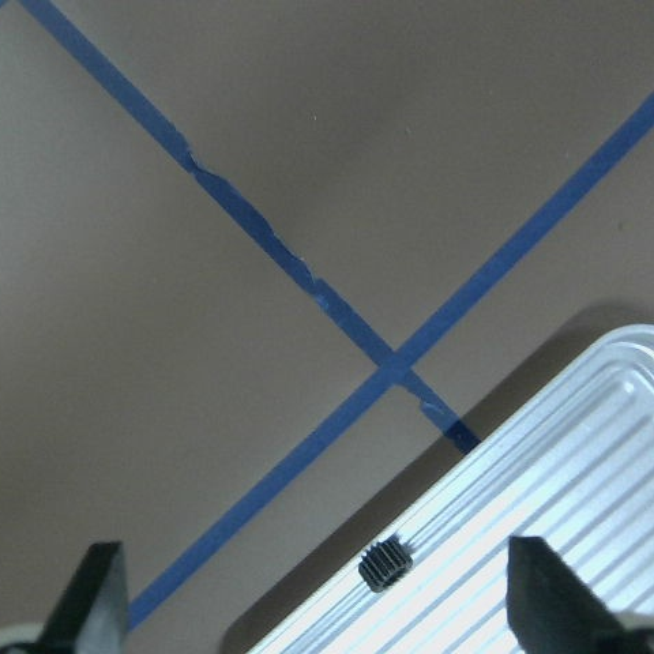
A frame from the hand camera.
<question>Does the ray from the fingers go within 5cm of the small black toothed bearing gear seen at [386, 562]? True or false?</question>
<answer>False</answer>
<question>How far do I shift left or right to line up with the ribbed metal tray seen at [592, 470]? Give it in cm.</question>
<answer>13.0cm to the right</answer>
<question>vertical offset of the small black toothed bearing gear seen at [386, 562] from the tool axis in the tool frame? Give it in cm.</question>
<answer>5.2cm down</answer>
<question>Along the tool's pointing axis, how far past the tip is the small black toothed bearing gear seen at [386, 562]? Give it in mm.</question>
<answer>100mm</answer>
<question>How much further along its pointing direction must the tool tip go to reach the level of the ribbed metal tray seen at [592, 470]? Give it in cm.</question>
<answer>11.5cm</answer>
